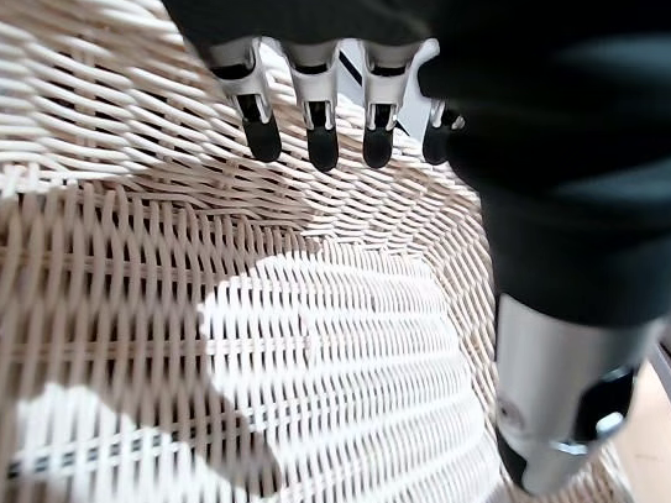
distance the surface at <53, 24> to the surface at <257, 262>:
4.1 in
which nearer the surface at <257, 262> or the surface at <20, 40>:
the surface at <20, 40>
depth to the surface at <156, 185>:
5.8 in
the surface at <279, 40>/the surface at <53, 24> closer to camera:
the surface at <279, 40>
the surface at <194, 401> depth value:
4.9 in
